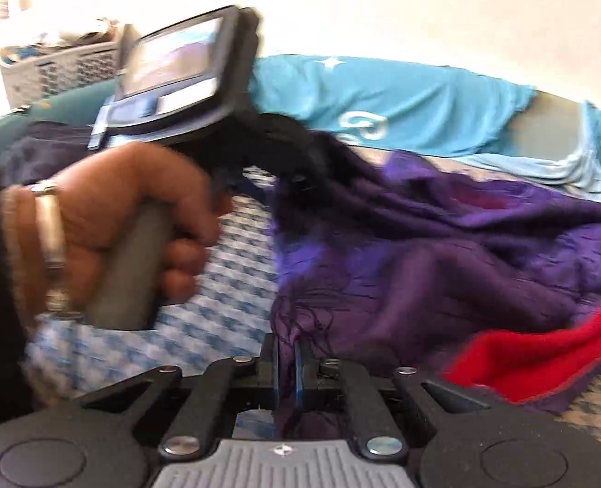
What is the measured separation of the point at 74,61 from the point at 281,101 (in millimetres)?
553

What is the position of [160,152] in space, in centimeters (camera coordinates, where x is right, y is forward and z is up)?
(-6.5, 14.9, 4.4)

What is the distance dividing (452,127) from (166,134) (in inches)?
18.51

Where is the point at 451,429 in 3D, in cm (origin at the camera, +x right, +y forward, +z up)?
(3.1, 5.8, -3.7)

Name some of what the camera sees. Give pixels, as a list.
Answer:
- metal bangle (51, 238)

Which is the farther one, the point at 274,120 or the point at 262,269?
the point at 262,269

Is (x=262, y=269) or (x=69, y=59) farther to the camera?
(x=69, y=59)

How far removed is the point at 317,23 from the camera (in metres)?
0.582

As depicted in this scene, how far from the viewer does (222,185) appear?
201 mm

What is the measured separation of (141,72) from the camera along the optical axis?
170 millimetres

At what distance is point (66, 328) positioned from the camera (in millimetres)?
248

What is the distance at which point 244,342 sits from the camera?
24.5 centimetres

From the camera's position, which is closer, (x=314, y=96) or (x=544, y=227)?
(x=544, y=227)

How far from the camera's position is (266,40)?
2.091 feet

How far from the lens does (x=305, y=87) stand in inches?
22.23

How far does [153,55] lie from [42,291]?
0.144 meters

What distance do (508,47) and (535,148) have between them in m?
0.199

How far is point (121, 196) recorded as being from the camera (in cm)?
13.9
